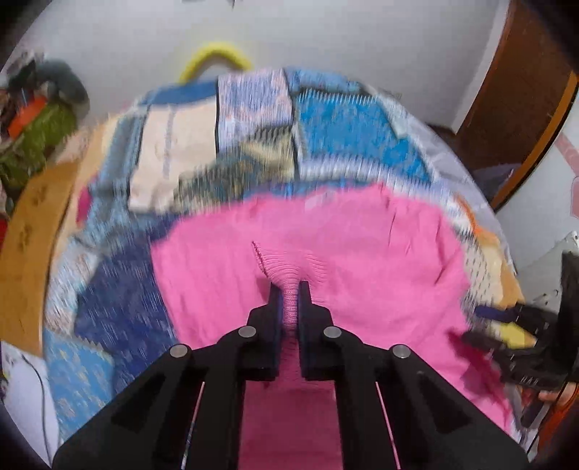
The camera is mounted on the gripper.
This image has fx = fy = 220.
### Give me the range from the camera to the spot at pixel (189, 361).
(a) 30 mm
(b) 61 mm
(b)

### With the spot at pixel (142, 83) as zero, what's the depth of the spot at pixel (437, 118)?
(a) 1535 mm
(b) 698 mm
(b)

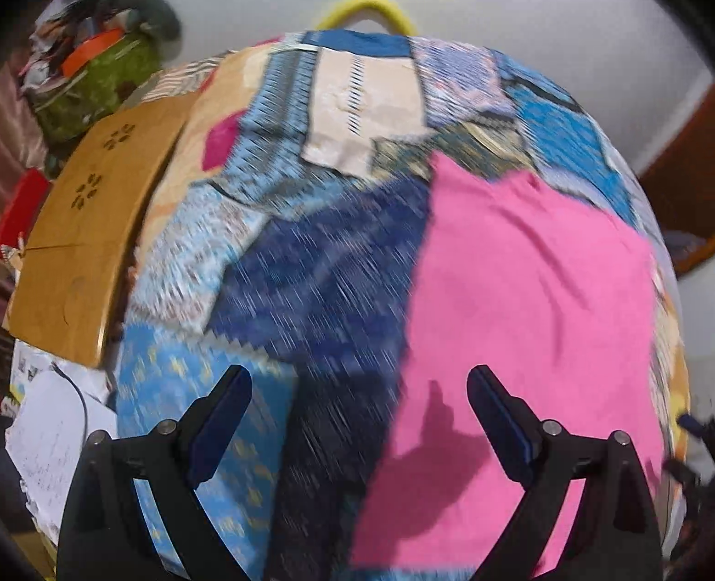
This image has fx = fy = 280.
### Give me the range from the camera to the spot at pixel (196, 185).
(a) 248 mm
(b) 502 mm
(a)

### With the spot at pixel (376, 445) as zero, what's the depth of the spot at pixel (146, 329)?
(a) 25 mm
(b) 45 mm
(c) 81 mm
(a)

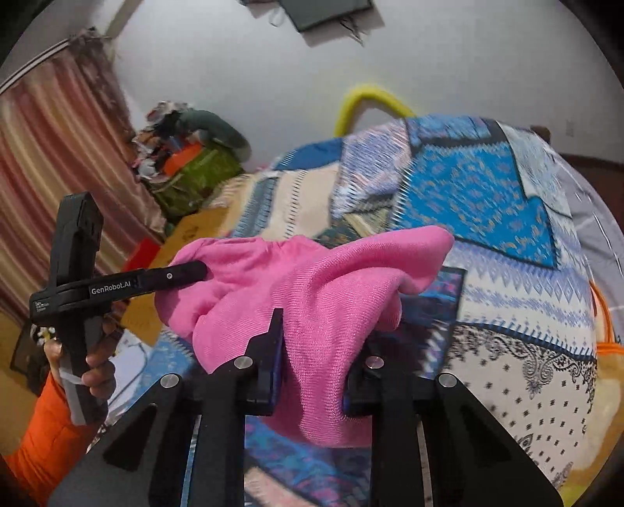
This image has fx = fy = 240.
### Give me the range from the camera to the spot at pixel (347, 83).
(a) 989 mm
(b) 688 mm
(a)

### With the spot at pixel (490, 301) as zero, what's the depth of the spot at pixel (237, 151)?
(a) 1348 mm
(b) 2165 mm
(a)

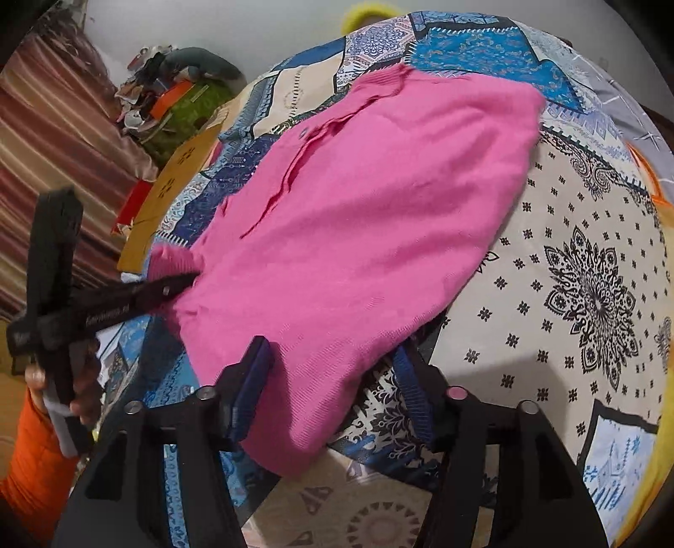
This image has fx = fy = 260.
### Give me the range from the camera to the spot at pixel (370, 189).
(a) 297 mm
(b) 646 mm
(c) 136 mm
(c)

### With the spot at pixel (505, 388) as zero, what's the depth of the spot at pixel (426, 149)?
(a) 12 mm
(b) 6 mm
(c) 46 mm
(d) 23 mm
(c)

